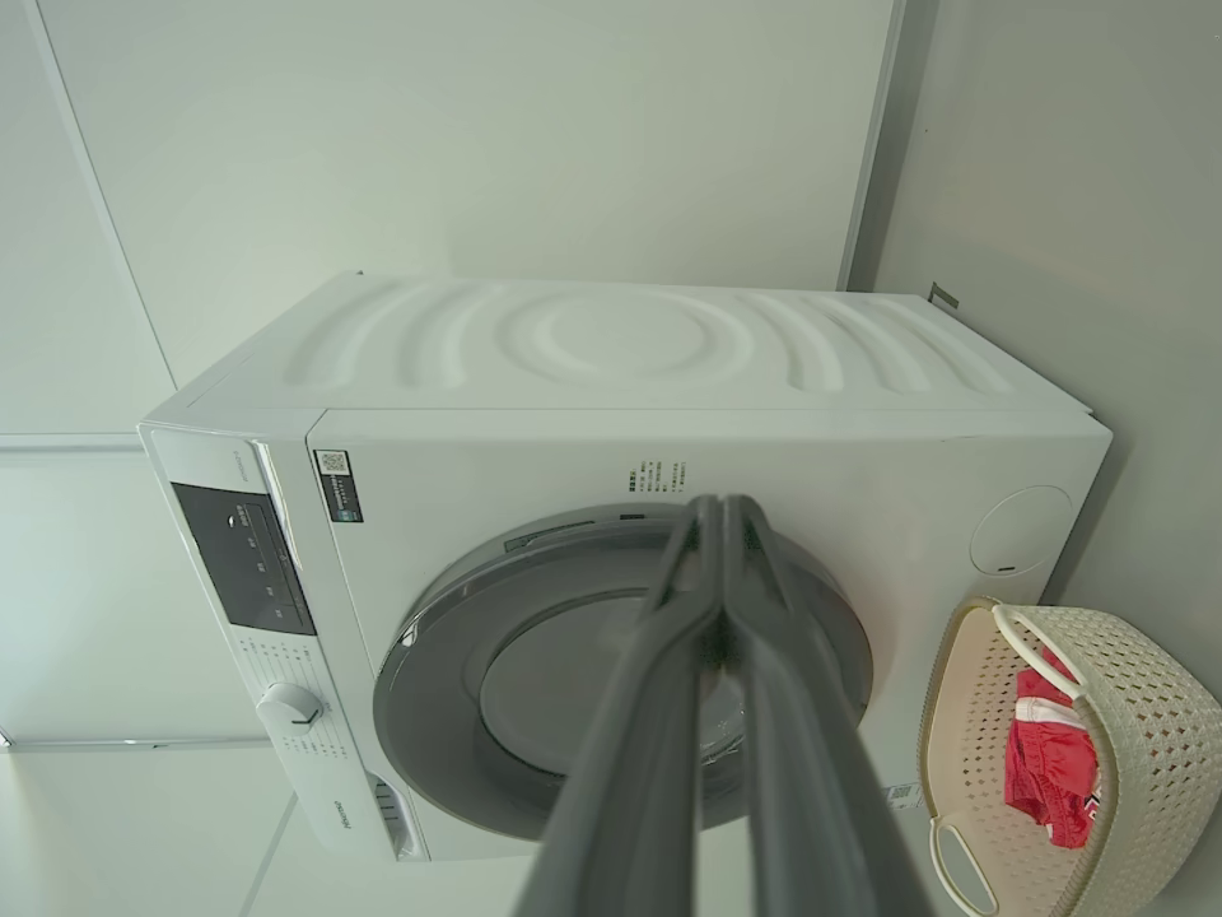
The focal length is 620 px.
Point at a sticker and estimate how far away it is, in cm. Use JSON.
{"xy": [340, 492], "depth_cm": 47.6}
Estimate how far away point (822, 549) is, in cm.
53.8
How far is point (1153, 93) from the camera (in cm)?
52.8
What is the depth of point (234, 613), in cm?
54.3
